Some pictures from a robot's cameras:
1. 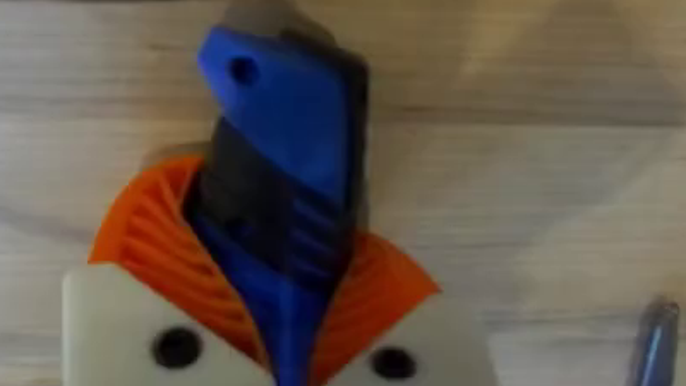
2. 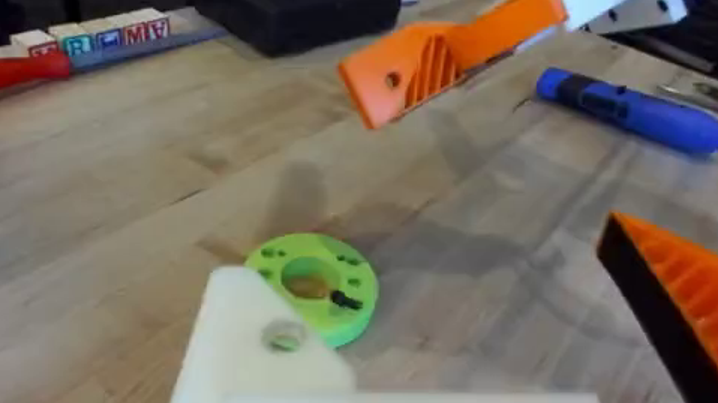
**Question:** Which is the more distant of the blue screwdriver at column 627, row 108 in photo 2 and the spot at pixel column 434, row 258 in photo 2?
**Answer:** the blue screwdriver at column 627, row 108 in photo 2

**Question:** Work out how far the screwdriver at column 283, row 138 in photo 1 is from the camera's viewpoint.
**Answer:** 6.8 in

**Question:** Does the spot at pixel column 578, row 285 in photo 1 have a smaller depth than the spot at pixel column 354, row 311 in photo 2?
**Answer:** yep

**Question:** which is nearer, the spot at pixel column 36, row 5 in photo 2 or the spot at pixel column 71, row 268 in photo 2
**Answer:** the spot at pixel column 71, row 268 in photo 2

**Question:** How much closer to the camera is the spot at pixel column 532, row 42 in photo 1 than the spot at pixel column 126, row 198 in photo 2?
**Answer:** 8.5 in

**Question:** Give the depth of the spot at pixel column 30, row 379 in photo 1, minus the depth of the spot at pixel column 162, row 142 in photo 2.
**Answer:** -10.4 in

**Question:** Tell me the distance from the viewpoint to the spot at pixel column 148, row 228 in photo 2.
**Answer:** 15.4 in

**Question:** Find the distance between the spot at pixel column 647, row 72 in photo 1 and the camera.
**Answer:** 8.3 in

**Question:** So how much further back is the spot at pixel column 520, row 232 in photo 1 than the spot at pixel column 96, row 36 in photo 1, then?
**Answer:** 2.5 in

